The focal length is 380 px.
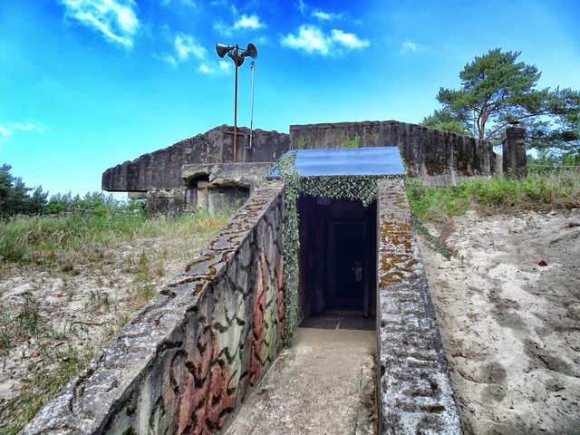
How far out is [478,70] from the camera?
17578 mm

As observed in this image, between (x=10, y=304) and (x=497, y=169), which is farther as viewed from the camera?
(x=497, y=169)

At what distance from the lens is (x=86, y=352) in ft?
10.1

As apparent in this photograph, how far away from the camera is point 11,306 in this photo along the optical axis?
372cm

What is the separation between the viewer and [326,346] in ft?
14.0

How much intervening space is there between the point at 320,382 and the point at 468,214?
3.21 meters

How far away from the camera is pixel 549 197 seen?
509 cm

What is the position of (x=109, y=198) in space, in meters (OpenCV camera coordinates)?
(-3.89, -0.40, 8.23)

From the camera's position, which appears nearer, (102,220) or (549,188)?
(549,188)

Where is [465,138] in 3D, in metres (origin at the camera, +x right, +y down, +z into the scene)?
(3.90, -1.76, 8.52)

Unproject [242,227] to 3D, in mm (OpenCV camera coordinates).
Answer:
(-414, 83, 3332)

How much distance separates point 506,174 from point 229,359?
735 centimetres

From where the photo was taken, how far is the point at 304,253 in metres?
5.68

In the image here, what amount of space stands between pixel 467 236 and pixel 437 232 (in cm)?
37

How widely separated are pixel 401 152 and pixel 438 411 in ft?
21.2

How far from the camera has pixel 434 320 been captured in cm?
241

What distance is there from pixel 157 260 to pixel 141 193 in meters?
5.92

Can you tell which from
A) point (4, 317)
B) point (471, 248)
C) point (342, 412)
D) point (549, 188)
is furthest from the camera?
point (549, 188)

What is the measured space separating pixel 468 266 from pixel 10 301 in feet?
15.4

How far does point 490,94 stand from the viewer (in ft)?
56.1

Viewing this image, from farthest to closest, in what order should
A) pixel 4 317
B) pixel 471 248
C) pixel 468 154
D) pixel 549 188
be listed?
pixel 468 154
pixel 549 188
pixel 471 248
pixel 4 317

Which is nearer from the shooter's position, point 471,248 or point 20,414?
point 20,414

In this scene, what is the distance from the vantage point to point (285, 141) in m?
9.66
